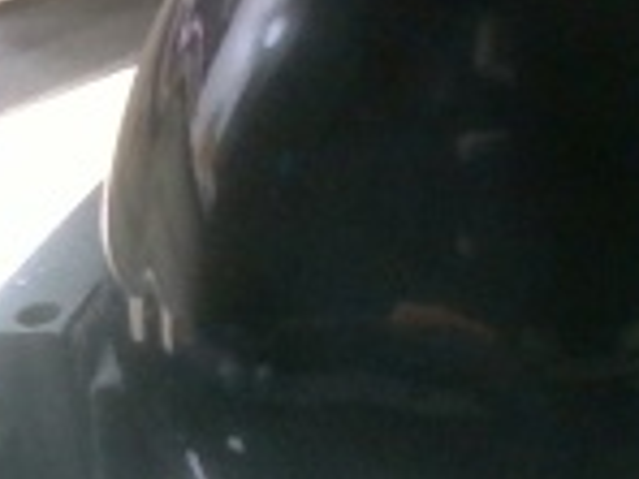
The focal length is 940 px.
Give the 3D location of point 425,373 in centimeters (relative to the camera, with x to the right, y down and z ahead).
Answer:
(0.7, 0.9, 6.3)

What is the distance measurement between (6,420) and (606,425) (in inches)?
1.95

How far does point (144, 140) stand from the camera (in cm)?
7.5

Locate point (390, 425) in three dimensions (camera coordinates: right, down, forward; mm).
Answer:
(5, 13, 65)

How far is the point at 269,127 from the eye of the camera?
2.50 inches

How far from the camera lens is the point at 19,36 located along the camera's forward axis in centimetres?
185.6

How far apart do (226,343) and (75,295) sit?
2.1 cm

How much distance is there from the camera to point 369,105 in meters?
0.060

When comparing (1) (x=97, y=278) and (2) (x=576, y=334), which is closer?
(2) (x=576, y=334)

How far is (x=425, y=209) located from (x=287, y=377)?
16 millimetres

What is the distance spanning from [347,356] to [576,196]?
0.019m

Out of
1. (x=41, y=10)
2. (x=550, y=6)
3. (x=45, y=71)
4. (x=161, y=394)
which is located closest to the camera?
(x=550, y=6)

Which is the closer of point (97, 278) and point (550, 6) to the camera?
point (550, 6)

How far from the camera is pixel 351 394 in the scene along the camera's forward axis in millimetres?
66

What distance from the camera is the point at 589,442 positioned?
0.061 metres

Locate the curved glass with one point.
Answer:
(602, 170)

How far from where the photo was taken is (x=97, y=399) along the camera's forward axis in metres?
0.084

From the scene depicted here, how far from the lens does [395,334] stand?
63mm
